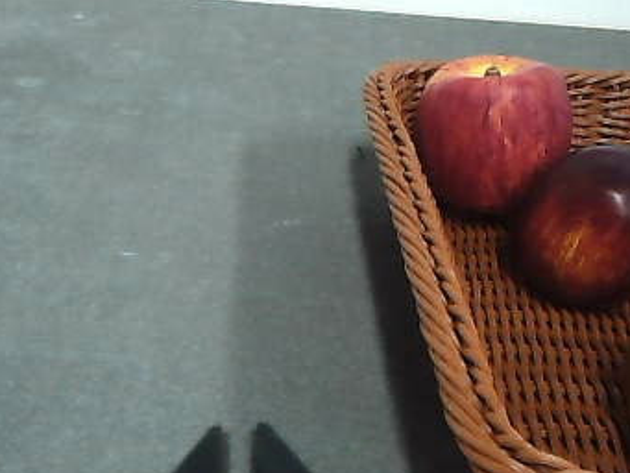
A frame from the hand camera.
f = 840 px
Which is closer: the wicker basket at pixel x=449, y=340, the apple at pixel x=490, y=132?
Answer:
The wicker basket
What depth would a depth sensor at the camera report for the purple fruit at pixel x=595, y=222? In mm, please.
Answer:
Approx. 326 millimetres
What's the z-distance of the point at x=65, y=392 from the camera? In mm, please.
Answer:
Approx. 291 millimetres
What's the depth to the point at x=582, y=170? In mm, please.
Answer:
Approx. 338 millimetres
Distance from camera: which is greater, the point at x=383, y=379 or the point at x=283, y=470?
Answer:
The point at x=383, y=379
